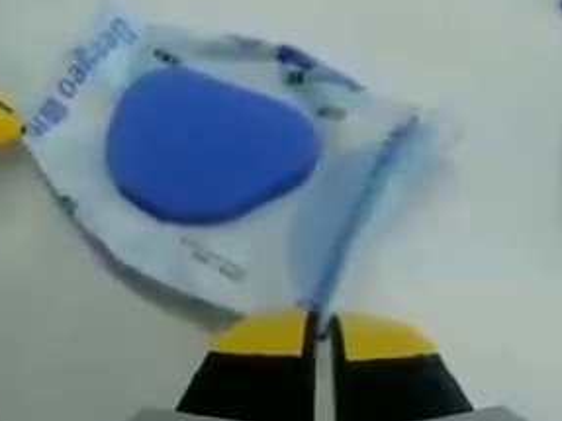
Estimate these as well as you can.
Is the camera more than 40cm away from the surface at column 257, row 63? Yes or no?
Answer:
No
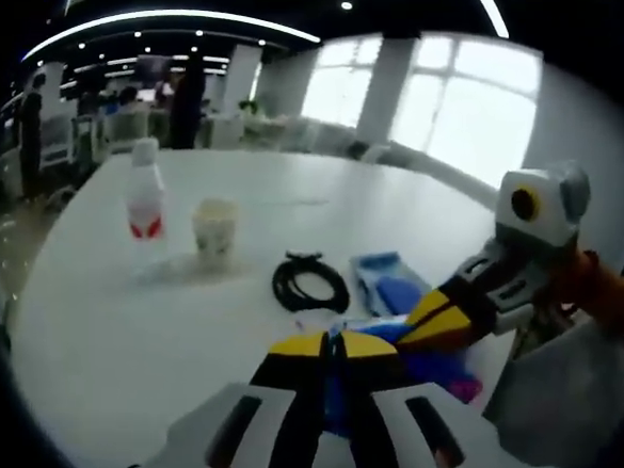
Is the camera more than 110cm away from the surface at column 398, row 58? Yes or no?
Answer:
Yes
